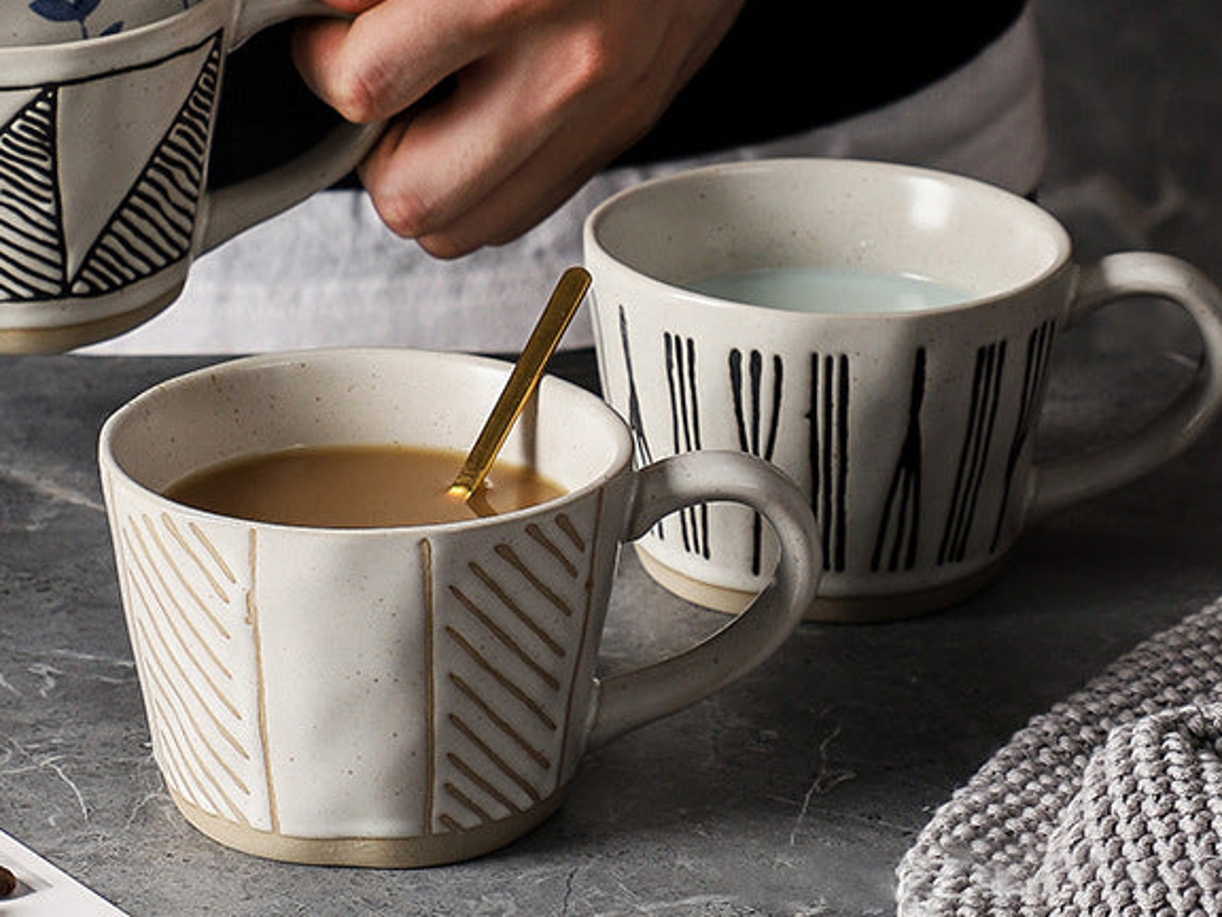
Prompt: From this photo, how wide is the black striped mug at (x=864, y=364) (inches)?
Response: 5.2 inches

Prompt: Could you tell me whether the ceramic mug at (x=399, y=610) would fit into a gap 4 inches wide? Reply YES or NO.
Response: NO

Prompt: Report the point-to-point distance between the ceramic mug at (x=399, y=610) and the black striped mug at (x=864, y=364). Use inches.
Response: 5.3 inches

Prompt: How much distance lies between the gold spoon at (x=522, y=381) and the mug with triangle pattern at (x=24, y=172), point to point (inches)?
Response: 4.2 inches

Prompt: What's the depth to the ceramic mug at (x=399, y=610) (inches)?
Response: 27.0 inches

